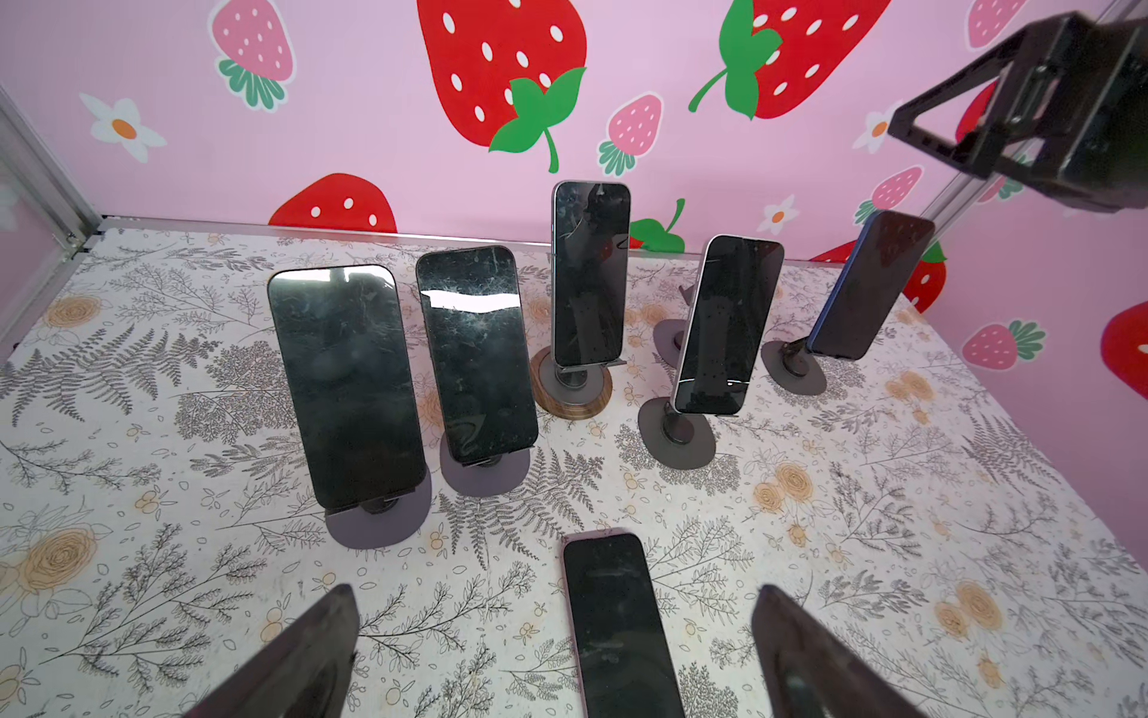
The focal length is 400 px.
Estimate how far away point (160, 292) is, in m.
0.419
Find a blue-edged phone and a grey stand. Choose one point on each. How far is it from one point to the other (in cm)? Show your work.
Blue-edged phone: at (894, 237), depth ≈ 40.3 cm
Grey stand: at (675, 435), depth ≈ 41.9 cm
Gap in the image plane ≈ 28.6 cm
Depth gap = 41.9 - 40.3 = 1.6 cm
Distance = √(gap in the image plane² + depth gap²) = √(28.6² + 1.6²) = 28.6 cm
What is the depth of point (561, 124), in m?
0.488
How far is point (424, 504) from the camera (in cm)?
34.3
